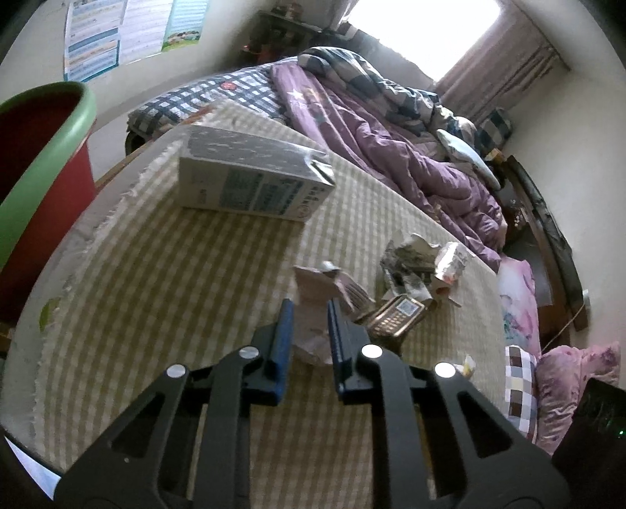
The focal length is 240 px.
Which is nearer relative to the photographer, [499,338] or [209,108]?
[209,108]

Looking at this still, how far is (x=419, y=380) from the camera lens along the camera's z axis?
2.65 inches

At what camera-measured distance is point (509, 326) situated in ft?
2.391

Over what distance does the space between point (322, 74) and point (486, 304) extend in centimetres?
139.6

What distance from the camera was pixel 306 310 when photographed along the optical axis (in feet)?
0.439

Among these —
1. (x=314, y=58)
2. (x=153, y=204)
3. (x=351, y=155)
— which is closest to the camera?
(x=153, y=204)

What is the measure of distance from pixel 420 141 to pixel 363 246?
4.322 ft

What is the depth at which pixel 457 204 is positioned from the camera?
0.944m

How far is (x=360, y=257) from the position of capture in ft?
0.681

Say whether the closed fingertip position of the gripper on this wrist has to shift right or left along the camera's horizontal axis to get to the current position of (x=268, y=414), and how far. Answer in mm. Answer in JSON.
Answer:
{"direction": "left", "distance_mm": 25}

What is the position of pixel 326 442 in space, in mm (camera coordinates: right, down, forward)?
(10, 127, 118)

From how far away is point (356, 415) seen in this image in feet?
0.445

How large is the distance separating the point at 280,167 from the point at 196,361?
0.418 ft

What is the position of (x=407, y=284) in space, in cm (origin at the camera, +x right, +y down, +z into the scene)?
(7.5, 3.0, 17.9)

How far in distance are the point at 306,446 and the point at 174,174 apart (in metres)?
0.217

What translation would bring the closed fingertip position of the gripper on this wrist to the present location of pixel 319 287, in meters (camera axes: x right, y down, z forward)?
(0.004, -0.011, 0.005)

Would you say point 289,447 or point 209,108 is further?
point 209,108

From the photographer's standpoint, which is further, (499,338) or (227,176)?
(499,338)

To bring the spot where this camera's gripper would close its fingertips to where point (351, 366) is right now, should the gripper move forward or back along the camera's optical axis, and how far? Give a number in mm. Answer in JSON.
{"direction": "back", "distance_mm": 59}

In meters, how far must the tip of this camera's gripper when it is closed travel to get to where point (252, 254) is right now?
0.060

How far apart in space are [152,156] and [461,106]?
2.727m

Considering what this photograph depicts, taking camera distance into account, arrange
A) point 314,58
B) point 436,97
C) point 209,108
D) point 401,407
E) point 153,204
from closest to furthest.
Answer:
point 401,407 → point 153,204 → point 209,108 → point 314,58 → point 436,97

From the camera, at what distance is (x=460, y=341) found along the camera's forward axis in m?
0.218

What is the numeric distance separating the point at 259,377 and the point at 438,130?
1563 mm

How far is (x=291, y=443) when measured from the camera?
4.32 inches

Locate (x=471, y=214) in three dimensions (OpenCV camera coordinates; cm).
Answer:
(77.3, -15.0, 97.4)

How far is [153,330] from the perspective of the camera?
11.0cm
